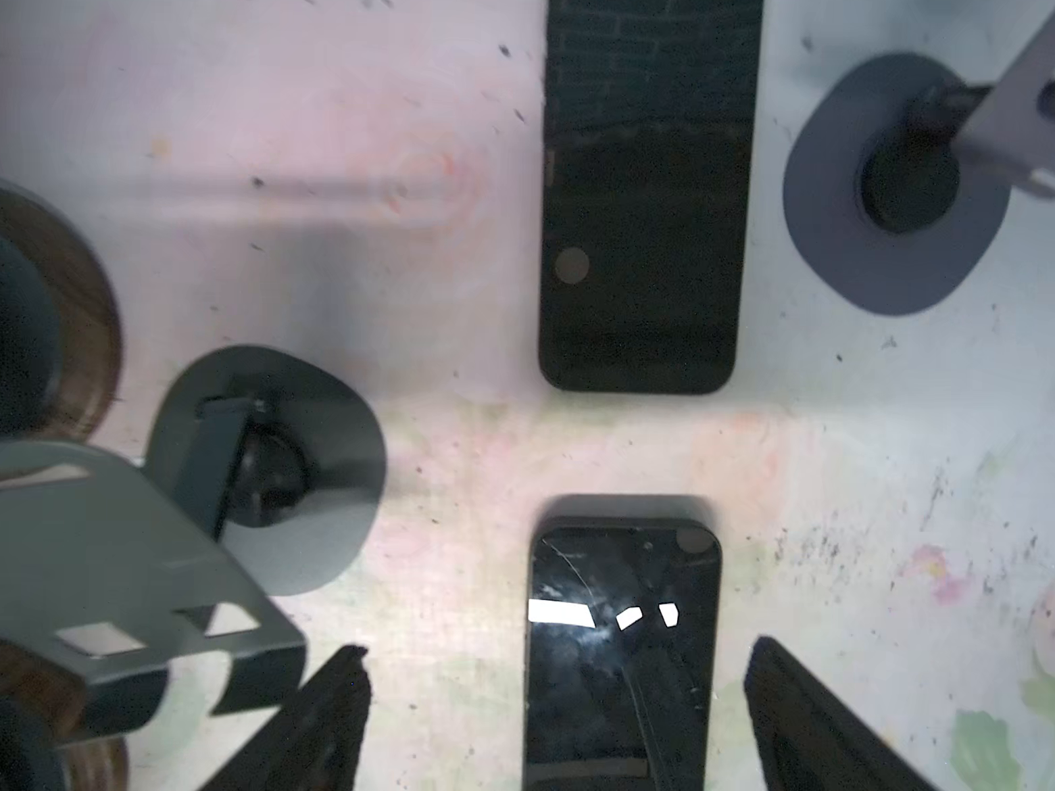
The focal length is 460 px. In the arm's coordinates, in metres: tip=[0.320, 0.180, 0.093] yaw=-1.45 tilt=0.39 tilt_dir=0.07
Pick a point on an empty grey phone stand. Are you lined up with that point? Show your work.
Empty grey phone stand: pixel (68, 542)
Where the gripper would land: (541, 537)
Error right in the image ≈ -0.085 m
Error up in the image ≈ 0.028 m
Image right, in the arm's axes = (cos(yaw), sin(yaw)) = (cos(-1.45), sin(-1.45)) = (0.121, -0.993)
Image up, in the arm's axes = (-sin(yaw), cos(yaw)) = (0.993, 0.121)
Move = error right * image right + error up * image up = -0.085 * (0.121, -0.993) + 0.028 * (0.993, 0.121) = (0.018, 0.088) m
New position = tip + move = (0.320, 0.180) + (0.018, 0.088) = (0.338, 0.268) m
Length of the move = sqrt(0.018^2 + 0.088^2) = 0.090 m
Lined up (within 0.02 m)? 0.090 >= 0.02, so no
